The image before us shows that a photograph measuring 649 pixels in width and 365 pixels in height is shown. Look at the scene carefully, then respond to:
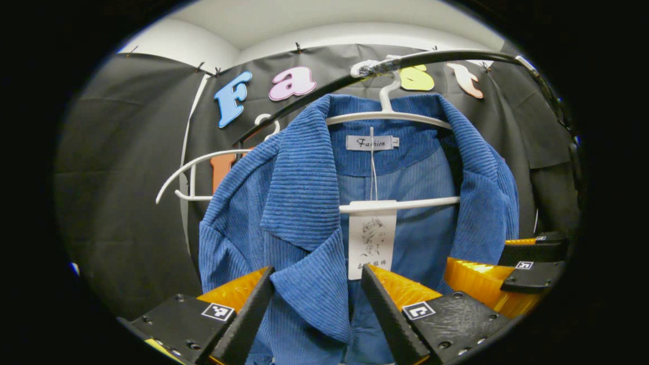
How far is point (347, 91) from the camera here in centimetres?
60.4

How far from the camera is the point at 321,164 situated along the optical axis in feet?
0.43

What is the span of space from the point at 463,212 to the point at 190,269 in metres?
0.96

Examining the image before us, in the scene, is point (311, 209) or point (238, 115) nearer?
point (311, 209)

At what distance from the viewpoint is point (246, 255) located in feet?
0.47

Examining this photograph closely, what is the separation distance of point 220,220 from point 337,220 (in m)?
0.11

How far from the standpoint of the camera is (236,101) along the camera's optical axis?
67.1 cm

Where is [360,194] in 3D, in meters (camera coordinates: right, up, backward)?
(0.031, -0.011, -0.151)

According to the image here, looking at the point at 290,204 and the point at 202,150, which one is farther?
the point at 202,150

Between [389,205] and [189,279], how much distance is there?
3.058 ft

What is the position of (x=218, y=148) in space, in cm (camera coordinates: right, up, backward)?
(-46.5, 17.6, -67.1)

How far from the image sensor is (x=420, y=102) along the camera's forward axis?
140 mm

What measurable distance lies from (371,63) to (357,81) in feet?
0.11

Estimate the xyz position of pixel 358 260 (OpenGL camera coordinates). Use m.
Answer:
(0.032, -0.080, -0.146)

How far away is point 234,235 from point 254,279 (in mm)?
62

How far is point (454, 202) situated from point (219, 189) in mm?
215

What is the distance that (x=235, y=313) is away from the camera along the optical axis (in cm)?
5.5

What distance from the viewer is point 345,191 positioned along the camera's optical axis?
0.494 feet

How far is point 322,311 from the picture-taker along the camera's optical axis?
10.3 cm

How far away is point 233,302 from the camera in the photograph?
68 mm

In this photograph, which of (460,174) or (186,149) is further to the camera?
(186,149)
